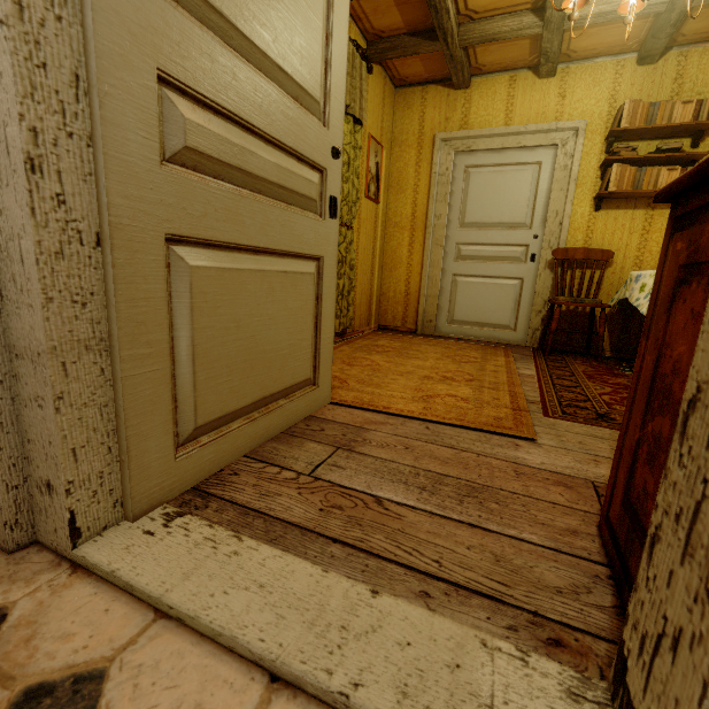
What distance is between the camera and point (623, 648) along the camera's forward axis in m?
0.59

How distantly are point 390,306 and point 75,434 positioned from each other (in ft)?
14.1

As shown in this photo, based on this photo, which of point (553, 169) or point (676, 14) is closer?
point (676, 14)

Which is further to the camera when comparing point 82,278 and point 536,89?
point 536,89

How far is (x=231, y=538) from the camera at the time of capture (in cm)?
93

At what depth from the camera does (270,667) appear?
0.64 m

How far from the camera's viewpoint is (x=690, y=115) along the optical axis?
3231 mm

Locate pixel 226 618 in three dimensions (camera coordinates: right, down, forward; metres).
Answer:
(-0.25, 0.51, 0.71)

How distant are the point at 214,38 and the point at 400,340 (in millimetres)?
3290

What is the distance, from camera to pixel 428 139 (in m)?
4.36

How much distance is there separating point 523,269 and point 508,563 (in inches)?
155

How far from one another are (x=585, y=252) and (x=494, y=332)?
1244mm

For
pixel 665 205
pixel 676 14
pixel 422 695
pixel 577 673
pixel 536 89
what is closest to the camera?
pixel 422 695

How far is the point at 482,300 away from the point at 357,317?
1.53 meters

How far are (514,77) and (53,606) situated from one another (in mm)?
5223

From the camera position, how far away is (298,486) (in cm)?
122

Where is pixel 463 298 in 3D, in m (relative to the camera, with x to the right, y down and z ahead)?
(1.35, -0.69, 4.54)

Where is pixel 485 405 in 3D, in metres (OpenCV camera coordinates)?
(0.75, 0.29, 2.09)

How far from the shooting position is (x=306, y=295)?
62.4 inches

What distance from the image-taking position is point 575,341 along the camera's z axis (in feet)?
13.4

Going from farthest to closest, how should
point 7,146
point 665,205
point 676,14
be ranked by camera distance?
point 665,205
point 676,14
point 7,146

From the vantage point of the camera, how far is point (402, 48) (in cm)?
350

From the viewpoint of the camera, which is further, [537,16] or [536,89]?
[536,89]
